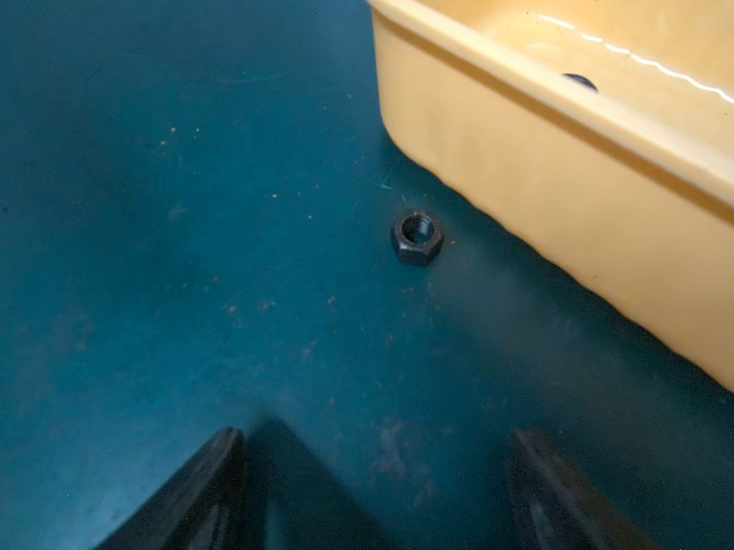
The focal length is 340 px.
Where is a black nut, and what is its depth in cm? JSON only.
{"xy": [417, 231], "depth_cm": 14.0}
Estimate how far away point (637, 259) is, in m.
0.101
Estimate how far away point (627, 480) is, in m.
0.099
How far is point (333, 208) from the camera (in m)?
0.148
